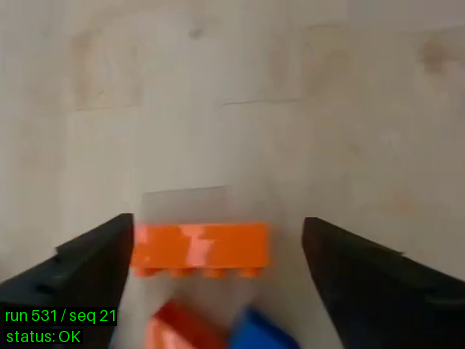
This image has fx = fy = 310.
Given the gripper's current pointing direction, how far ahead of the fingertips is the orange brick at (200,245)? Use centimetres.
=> Approx. 2.3 cm.
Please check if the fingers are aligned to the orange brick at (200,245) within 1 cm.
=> nope
